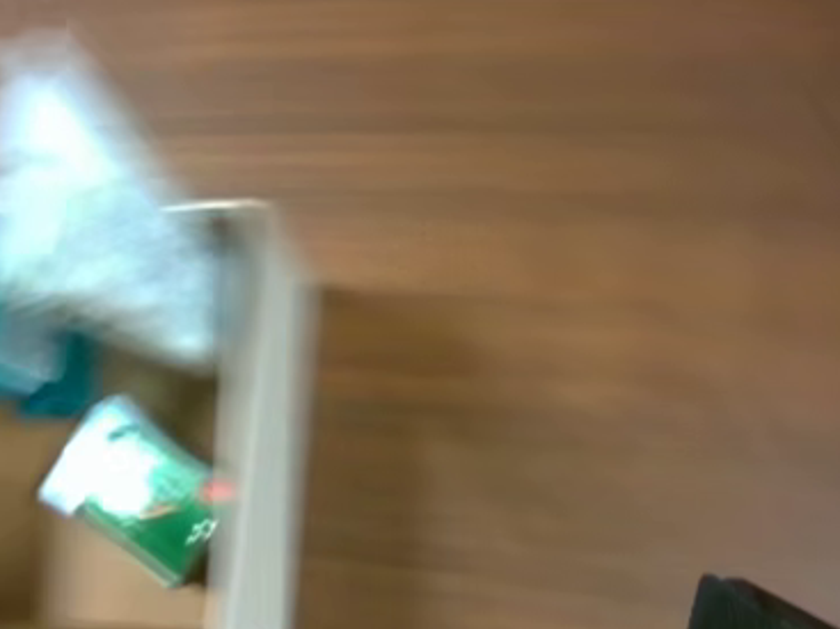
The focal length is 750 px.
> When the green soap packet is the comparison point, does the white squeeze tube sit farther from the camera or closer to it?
closer
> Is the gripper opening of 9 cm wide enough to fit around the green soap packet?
yes
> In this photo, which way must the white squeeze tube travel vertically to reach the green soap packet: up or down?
down
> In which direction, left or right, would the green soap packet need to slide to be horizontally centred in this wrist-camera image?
right
